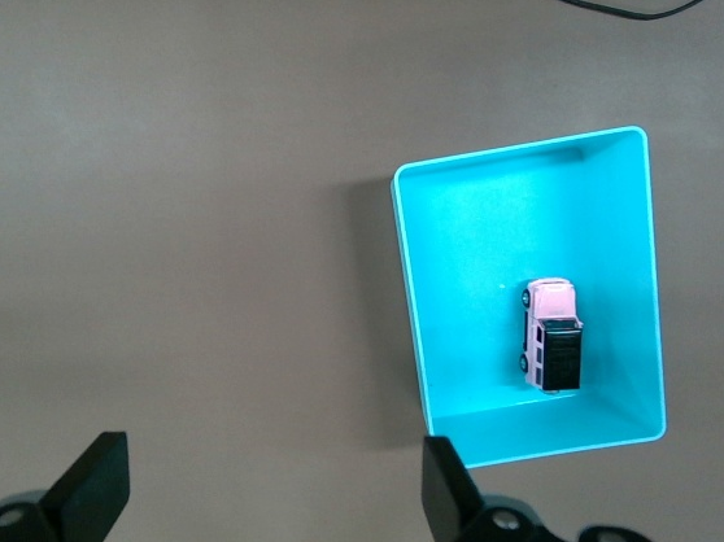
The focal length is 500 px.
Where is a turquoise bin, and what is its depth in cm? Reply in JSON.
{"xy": [493, 219], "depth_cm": 56.7}
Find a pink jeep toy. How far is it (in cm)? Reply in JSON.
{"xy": [550, 359], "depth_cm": 52.4}
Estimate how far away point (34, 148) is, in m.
0.546
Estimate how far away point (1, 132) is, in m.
0.544
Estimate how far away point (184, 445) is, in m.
0.598
